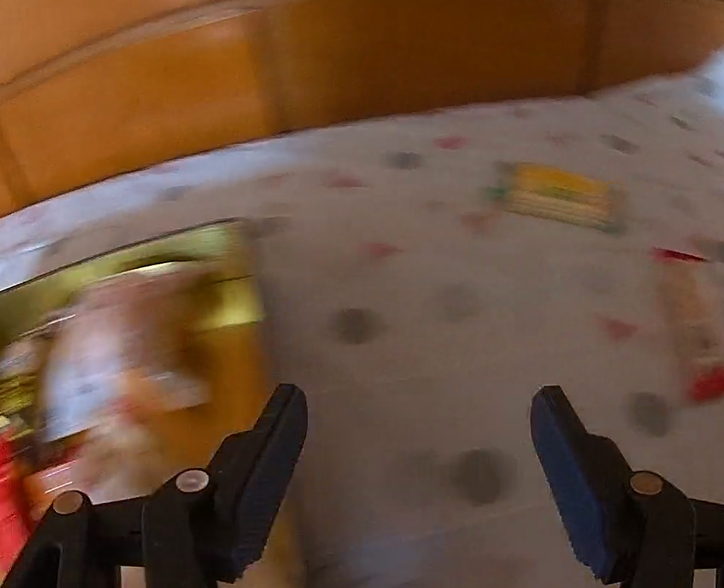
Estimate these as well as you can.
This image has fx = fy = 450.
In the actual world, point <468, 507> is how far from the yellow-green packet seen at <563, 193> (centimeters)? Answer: Approx. 24.8cm
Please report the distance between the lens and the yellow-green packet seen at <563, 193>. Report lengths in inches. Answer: Approx. 12.7in
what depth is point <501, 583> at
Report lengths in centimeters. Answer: Approx. 16.3cm
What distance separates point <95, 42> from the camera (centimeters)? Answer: Approx. 36.6cm
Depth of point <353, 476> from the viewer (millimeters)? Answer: Approx. 211mm
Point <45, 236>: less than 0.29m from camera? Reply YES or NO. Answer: NO
